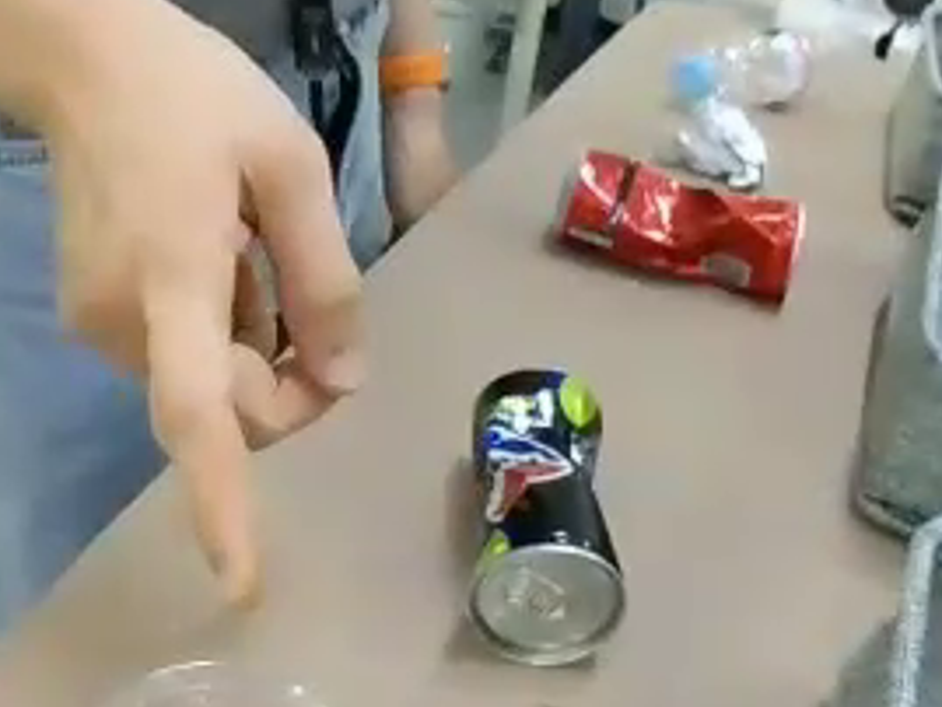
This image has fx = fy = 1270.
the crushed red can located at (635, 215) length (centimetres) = 12
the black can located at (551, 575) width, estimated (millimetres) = 40
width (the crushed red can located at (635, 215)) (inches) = 2
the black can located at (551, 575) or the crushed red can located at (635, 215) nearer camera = black can
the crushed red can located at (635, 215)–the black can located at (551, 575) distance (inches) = 12
